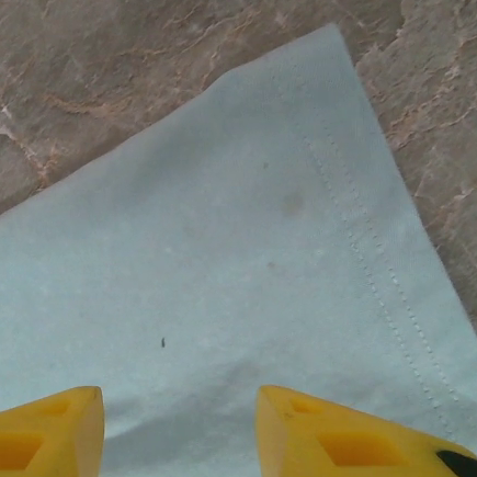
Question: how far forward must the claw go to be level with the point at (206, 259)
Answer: Around 6.5 cm.

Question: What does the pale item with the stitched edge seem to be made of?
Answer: It seems to be made of woven or knitted cloth.

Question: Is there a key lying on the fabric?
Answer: No, there is no key on the fabric.

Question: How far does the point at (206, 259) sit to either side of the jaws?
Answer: Right: 1.0 cm.

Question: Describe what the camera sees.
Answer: A pale blue-green piece of fabric with a stitched edge lies on a brown, stone-patterned surface. The fabric has a few small spots and a small dark speck on it. Two yellow gripper fingers reach in from the bottom of the view.

